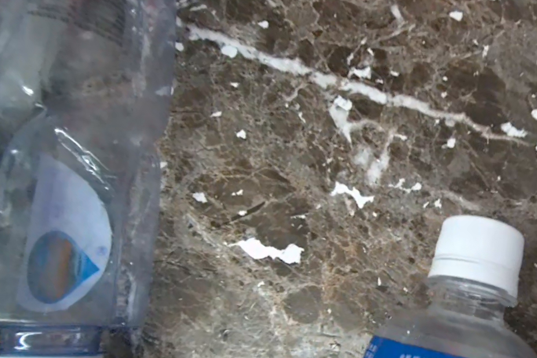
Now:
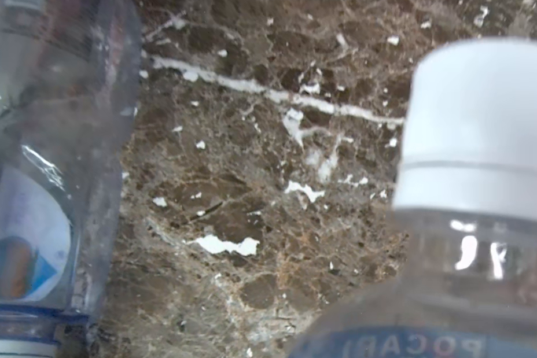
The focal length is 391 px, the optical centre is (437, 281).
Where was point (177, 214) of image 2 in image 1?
[217, 212]
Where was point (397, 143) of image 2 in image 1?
[455, 143]
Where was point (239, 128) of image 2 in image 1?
[282, 117]
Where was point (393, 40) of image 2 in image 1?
[456, 16]
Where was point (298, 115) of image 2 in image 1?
[346, 104]
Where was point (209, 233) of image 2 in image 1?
[251, 236]
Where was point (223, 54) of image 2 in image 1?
[264, 26]
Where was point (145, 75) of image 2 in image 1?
[181, 48]
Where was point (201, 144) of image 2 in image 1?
[241, 134]
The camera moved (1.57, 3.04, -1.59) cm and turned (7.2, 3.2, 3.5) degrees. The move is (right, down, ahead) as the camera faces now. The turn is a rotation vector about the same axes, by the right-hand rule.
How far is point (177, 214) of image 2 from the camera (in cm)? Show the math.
Match in image 1: (217, 212)
Lens distortion: small
With the camera's turn undone = (217, 212) rotated by (-7.2, -3.2, -3.5) degrees = (188, 275)
Parallax in y = 275 - 214 = 61 px
Pixels from centre = 275 - 281 = -6 px
Depth = (focal length * move down - pixels from centre * move ahead) / parallax = (391 * 3.04 - (-6) * (-1.59)) / 61 = (1188.64 - 9.54) / 61 = 1179.1 / 61 = 19.3 cm
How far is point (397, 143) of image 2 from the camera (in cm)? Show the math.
Match in image 1: (455, 143)
Lens distortion: small, but non-square pixels can throw off triangulation
Depth by eye ≈ 20.1 cm
